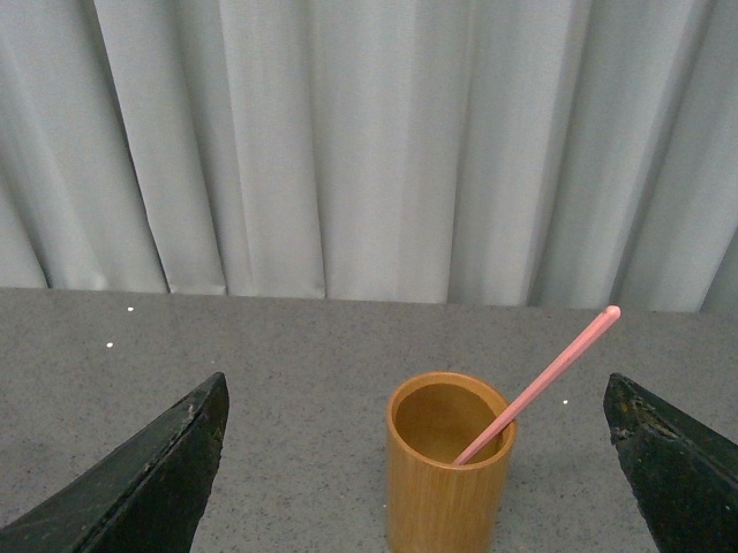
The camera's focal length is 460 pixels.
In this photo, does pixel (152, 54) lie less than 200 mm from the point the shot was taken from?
no
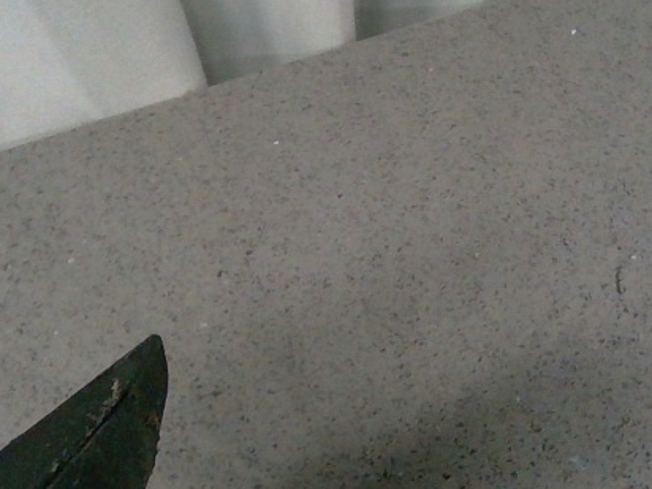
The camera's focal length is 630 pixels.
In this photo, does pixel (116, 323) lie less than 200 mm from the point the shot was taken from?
no
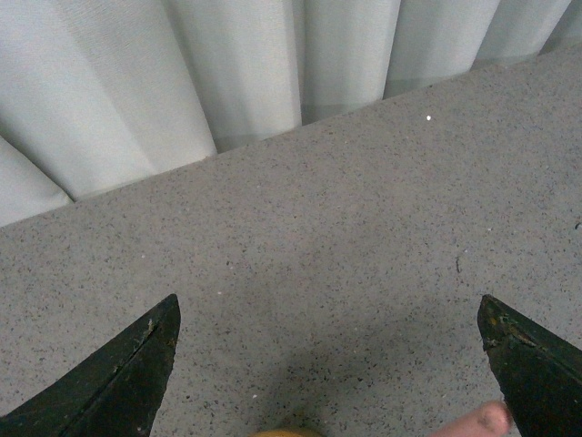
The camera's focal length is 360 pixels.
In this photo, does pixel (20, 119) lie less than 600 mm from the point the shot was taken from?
yes
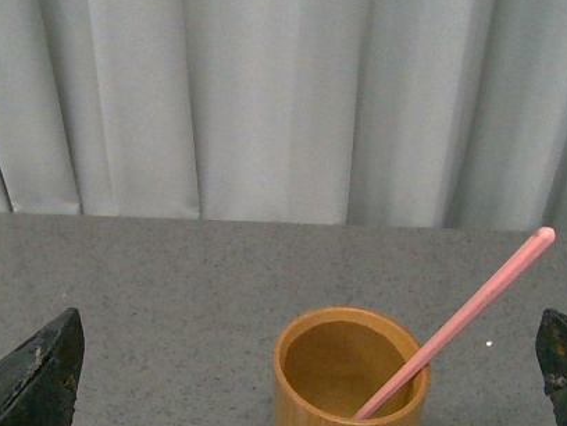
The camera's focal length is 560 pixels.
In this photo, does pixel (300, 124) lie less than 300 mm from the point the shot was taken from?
no
